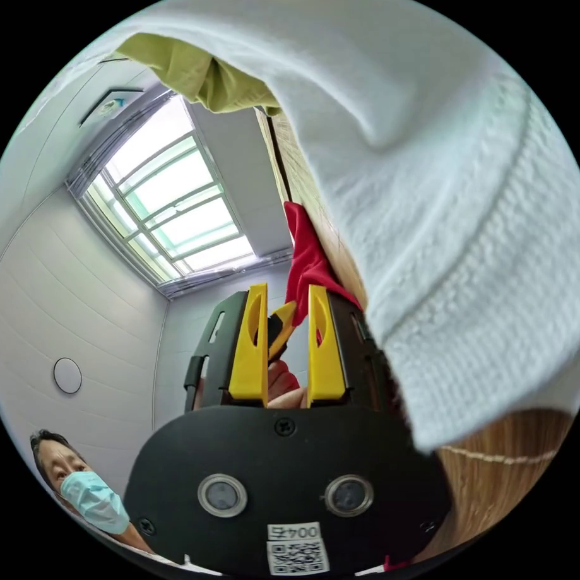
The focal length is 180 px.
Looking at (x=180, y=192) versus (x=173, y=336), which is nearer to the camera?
(x=180, y=192)

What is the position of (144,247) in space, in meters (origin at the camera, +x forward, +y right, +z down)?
(2.524, -2.693, -0.804)

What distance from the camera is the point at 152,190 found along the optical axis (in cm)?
184.6

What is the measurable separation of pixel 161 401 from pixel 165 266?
2528 millimetres

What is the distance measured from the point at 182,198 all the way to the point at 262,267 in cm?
178.1

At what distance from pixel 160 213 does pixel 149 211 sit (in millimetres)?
210

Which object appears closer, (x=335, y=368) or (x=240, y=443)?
(x=240, y=443)

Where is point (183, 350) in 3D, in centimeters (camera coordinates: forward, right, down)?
(259.6, -184.7, 103.8)

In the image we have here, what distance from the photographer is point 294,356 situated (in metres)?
2.311

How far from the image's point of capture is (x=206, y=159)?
161.9 centimetres

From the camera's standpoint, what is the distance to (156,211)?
6.908 ft

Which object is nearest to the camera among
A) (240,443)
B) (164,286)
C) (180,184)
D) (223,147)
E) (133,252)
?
(240,443)

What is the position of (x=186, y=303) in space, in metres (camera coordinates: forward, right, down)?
(3.171, -2.087, 0.258)

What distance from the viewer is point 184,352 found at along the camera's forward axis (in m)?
2.572

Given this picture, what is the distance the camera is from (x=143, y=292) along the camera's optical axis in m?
2.640

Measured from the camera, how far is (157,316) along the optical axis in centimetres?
287.7

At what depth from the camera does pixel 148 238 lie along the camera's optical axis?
2398 millimetres

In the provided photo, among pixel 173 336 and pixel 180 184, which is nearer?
pixel 180 184

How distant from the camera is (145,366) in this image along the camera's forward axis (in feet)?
7.306

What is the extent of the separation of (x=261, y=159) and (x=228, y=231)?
133.9cm

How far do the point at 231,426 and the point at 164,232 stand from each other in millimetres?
3371

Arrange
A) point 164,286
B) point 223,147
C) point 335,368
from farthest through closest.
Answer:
point 164,286 → point 223,147 → point 335,368

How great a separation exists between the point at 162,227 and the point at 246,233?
1.467 metres
